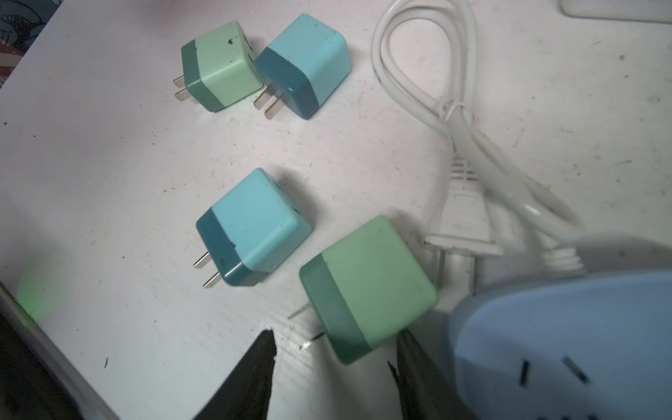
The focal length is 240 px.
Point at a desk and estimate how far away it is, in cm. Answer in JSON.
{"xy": [109, 182], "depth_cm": 18.5}
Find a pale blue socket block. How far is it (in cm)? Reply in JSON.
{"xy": [564, 345], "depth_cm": 7.6}
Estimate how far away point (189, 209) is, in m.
0.16
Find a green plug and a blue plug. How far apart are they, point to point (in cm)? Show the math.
Green plug: pixel (366, 287), depth: about 9.6 cm
Blue plug: pixel (254, 225), depth: about 11.5 cm
Difference in the image plane: about 5.6 cm
Depth difference = 11.5 - 9.6 = 1.9 cm
Straight-line distance = sqrt(difference in the image plane^2 + depth difference^2) = sqrt(5.6^2 + 1.9^2) = 5.9 cm
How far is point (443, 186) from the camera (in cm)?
12.2
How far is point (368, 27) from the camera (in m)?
0.16
